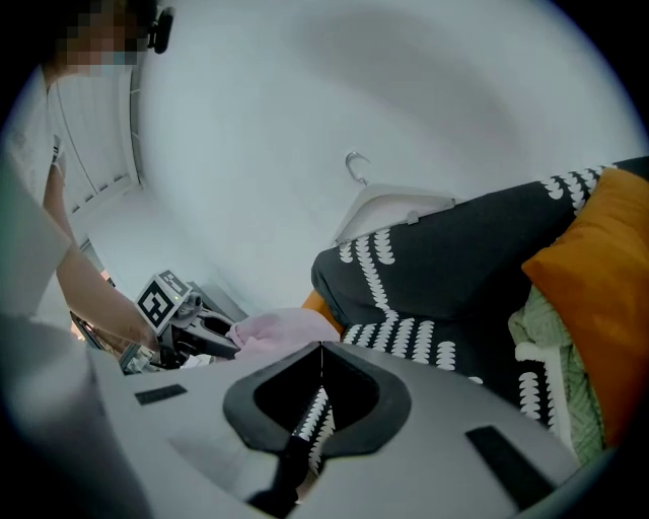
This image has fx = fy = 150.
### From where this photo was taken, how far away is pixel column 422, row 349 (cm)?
33.3cm

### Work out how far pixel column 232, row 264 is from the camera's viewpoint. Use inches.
45.8in

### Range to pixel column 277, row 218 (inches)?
23.9in

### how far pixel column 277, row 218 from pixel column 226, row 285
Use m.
1.565m

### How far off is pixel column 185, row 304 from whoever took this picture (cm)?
19.4cm

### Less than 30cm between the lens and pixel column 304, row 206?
no

